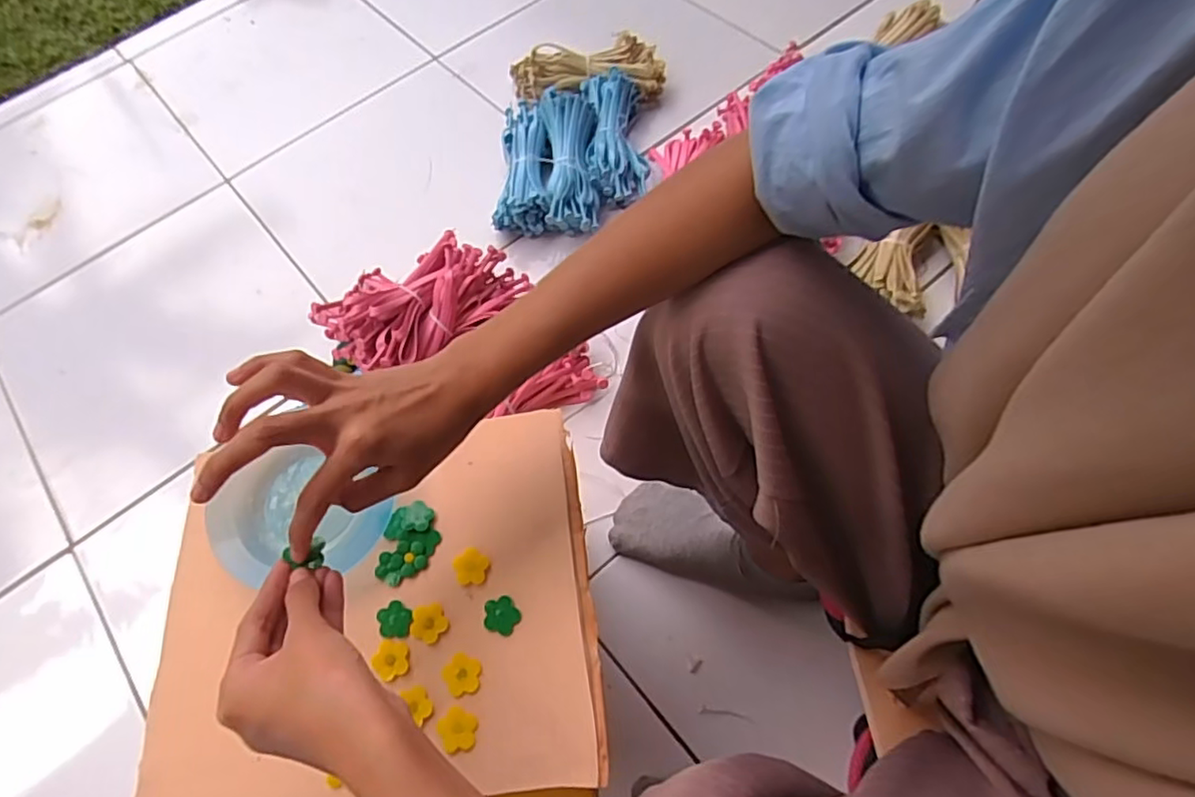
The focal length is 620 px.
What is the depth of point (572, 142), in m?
0.828
